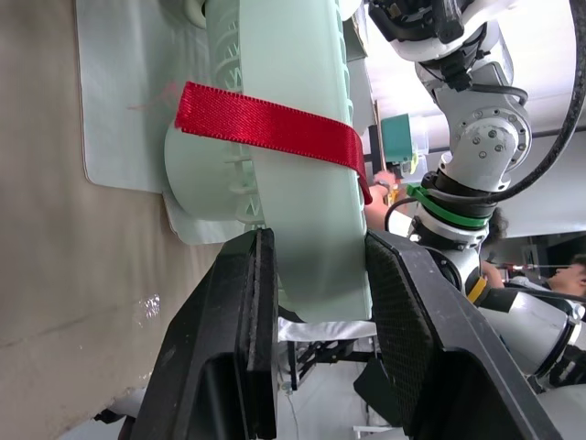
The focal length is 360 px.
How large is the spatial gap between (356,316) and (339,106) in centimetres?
5.9

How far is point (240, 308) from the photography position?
63 millimetres

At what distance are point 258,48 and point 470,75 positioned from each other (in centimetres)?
24.2

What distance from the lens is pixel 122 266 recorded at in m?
0.120

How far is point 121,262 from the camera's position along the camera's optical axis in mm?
120

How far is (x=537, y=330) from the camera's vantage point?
1.024 feet

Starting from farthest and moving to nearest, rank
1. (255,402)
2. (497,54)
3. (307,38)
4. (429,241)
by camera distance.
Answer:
(429,241) → (497,54) → (307,38) → (255,402)

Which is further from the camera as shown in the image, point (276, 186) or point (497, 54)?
point (497, 54)

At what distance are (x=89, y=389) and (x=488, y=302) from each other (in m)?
0.350

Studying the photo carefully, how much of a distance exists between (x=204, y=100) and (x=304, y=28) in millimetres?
32

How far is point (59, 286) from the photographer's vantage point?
9.7 centimetres

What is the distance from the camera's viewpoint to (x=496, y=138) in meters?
0.278

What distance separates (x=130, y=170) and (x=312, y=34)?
8.0 cm

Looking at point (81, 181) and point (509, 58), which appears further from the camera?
point (509, 58)

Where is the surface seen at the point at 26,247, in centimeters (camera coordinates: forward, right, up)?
(9.0, -6.7, -0.7)

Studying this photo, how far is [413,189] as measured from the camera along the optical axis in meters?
0.342

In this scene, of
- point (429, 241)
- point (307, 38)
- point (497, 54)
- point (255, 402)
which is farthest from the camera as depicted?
point (429, 241)

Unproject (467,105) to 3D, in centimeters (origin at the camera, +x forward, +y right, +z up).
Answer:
(28.8, 14.0, 9.1)

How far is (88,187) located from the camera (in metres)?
0.110

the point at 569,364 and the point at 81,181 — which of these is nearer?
the point at 81,181

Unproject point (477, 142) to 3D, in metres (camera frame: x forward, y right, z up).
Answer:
(0.288, 0.149, 0.062)

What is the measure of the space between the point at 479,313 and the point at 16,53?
0.403 feet

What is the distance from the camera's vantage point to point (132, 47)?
5.31 inches
